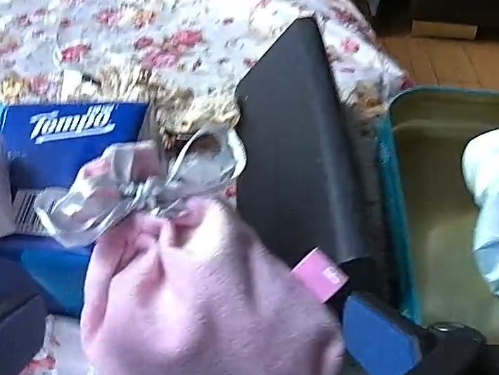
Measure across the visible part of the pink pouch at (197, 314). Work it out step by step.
True size ~ 7.4 cm
Opposite edges: (92, 365), (291, 271)
Size in the image = sqrt((291 - 92)**2 + (365 - 271)**2) = 220 px
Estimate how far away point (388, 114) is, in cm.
26.1
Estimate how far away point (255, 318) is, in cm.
15.6
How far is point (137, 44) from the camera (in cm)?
38.7
